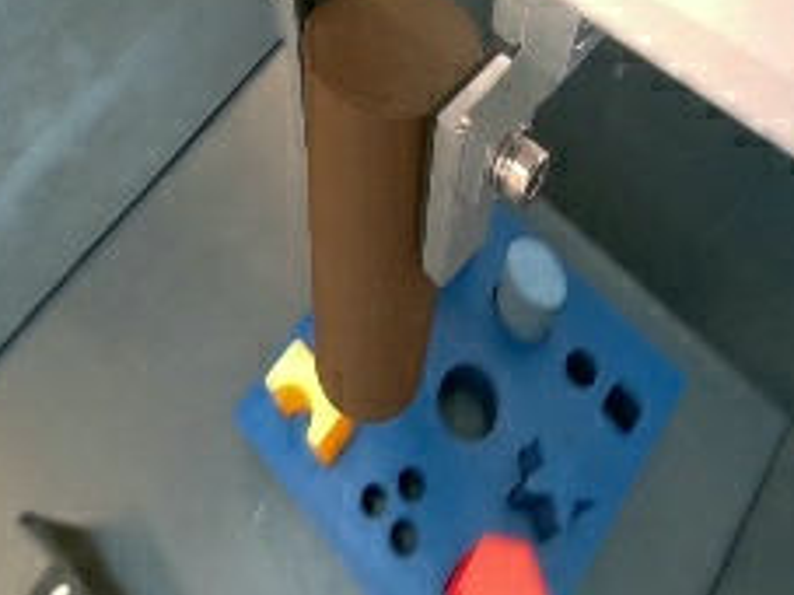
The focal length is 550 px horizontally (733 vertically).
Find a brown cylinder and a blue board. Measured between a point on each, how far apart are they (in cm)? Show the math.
Brown cylinder: pixel (383, 57), depth ≈ 11.6 cm
Blue board: pixel (582, 411), depth ≈ 37.6 cm
Gap across the image ≈ 18.0 cm
Depth gap = 37.6 - 11.6 = 26.0 cm
Total distance = √(gap across the image² + depth gap²) = √(18.0² + 26.0²) = 31.6 cm
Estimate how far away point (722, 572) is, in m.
0.38
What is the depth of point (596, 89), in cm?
40.4
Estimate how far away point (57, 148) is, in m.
0.48
